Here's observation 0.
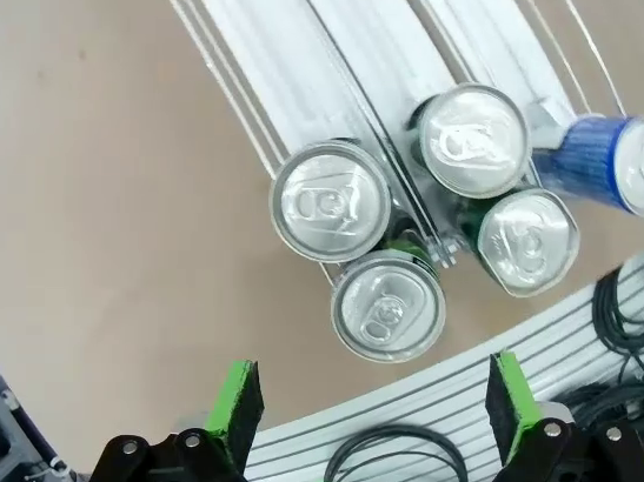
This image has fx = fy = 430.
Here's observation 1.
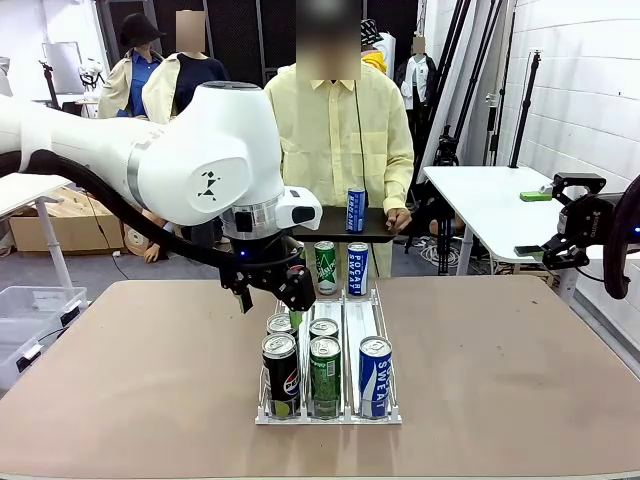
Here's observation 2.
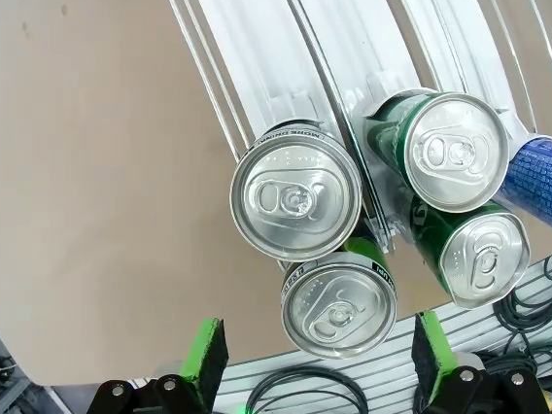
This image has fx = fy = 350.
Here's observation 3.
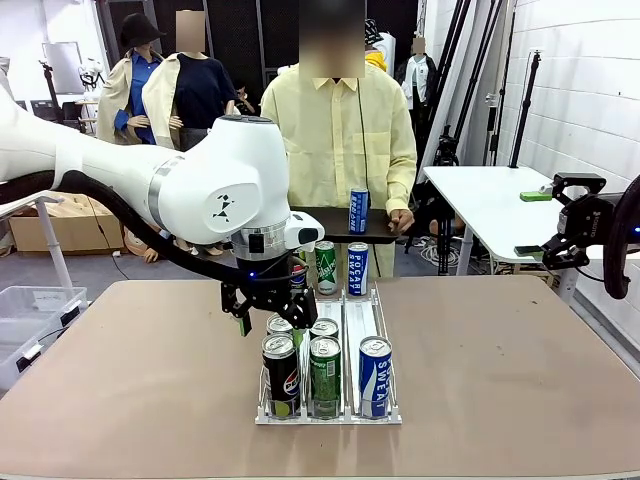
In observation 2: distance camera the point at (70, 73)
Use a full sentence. The point at (70, 73) appears at a camera distance of 0.281 meters.
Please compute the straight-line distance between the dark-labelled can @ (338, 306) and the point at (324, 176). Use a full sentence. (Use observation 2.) The vector from the dark-labelled can @ (338, 306) to the point at (324, 176) has a length of 0.060 meters.
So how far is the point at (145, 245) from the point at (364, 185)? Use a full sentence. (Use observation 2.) As the crow flies, the point at (145, 245) to the point at (364, 185) is 0.209 meters.
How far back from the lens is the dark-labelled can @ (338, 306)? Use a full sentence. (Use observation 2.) The dark-labelled can @ (338, 306) sits 0.154 meters from the camera.
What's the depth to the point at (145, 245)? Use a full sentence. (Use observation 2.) In camera coordinates, the point at (145, 245) has a depth of 0.321 meters.
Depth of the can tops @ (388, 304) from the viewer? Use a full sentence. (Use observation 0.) The can tops @ (388, 304) has a depth from the camera of 0.197 meters.
